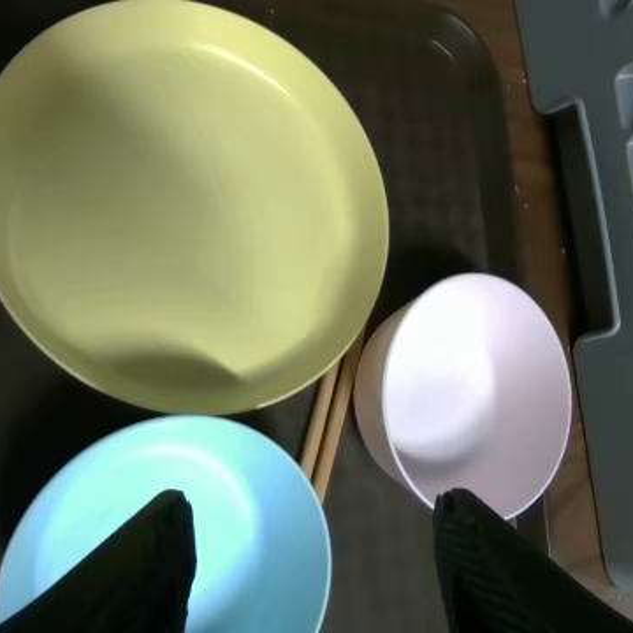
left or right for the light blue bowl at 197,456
left
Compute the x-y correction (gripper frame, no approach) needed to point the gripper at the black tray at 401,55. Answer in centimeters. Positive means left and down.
[-5.4, -6.3]
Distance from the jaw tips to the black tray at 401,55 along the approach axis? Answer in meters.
0.299
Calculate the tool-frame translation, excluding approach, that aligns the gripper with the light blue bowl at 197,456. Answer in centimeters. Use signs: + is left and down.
[4.8, 9.1]
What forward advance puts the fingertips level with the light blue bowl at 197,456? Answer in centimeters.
12.5
